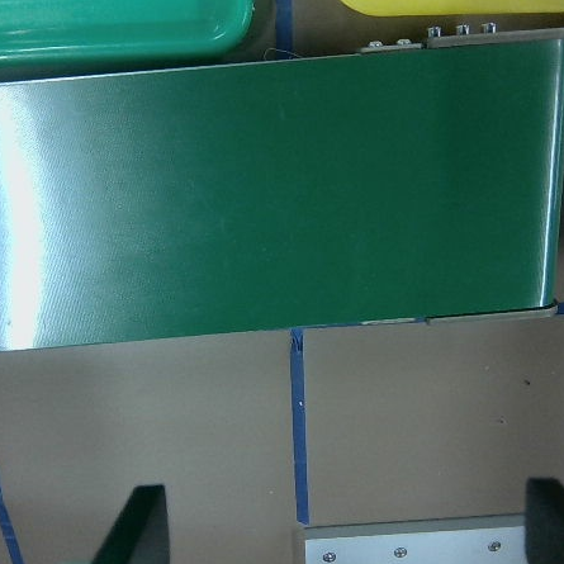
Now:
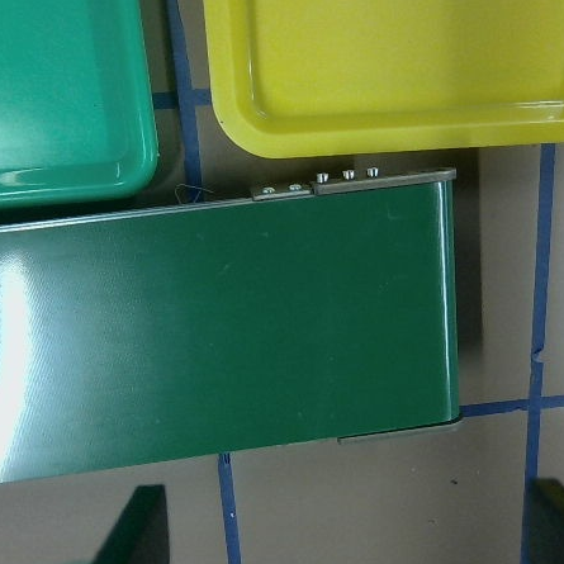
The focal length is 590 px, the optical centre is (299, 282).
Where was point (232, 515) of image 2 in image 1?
[301, 403]
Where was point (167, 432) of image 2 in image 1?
[253, 302]
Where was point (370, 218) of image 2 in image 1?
[483, 77]
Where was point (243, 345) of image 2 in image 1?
[337, 212]
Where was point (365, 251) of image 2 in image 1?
[474, 114]
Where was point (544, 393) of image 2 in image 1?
out of view
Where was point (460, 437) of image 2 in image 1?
[538, 336]
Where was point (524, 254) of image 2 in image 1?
out of view
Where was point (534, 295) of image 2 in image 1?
out of view
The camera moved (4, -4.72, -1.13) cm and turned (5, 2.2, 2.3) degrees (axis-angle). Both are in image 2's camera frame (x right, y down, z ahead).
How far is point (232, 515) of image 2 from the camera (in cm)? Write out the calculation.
Match in image 1: (301, 403)
Lens distortion: small
With the camera's turn undone = (301, 403) rotated by (-5, -2.2, -2.3) degrees = (284, 458)
Shift in y = 458 − 515 = -57 px
Pixels from centre = 458 − 282 = 176 px
Depth = (focal length × move down − pixels from centre × move ahead) / shift = (590 × (-4.72) − 176 × (-1.13)) / (-57) = (-2784.8 − (-198.88)) / (-57) = -2585.92 / (-57) = 45.4 cm
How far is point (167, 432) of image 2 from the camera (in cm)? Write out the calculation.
Match in image 1: (253, 302)
Lens distortion: small
With the camera's turn undone = (253, 302) rotated by (-5, -2.2, -2.3) degrees = (232, 356)
Shift in y = 356 − 432 = -76 px
Pixels from centre = 356 − 282 = 74 px
Depth = (focal length × move down − pixels from centre × move ahead) / shift = (590 × (-4.72) − 74 × (-1.13)) / (-76) = (-2784.8 − (-83.62)) / (-76) = -2701.18 / (-76) = 35.5 cm
